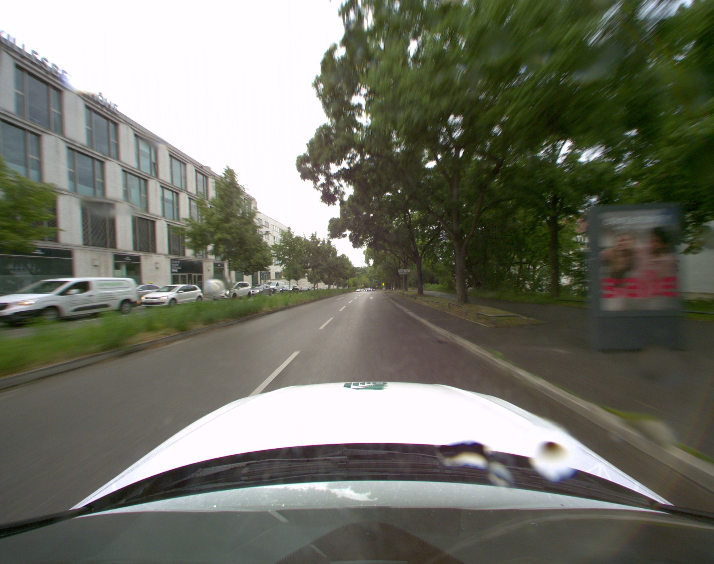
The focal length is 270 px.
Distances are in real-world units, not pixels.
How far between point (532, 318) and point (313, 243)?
24.5 metres

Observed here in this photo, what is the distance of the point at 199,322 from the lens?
9182 mm

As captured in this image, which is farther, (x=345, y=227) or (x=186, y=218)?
(x=345, y=227)

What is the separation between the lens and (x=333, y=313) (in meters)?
13.6

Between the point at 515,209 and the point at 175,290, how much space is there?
19.5m

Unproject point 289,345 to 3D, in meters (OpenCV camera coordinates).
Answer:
(-1.80, 1.60, 6.61)

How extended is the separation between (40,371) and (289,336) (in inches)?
185

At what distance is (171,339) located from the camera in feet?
24.1

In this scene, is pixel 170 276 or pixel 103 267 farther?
pixel 170 276

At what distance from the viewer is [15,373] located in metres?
4.29

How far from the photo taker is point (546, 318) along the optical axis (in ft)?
27.4

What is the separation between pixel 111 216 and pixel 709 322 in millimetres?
35349

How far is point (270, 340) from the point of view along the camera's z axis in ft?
23.9

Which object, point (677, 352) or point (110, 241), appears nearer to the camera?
point (677, 352)

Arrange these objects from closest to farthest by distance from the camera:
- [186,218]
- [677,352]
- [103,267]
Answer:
[677,352]
[186,218]
[103,267]

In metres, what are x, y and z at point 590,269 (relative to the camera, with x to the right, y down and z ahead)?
(4.07, -0.19, 4.76)

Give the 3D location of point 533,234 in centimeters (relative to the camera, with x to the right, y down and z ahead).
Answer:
(1224, -323, 1908)

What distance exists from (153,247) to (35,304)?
2067 centimetres

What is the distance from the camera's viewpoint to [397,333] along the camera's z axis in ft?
26.5

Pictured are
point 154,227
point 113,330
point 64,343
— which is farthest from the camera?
point 154,227

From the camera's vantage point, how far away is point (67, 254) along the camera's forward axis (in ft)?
64.3

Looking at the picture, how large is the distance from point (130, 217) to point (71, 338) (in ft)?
83.1

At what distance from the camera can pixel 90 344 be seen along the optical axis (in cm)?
549
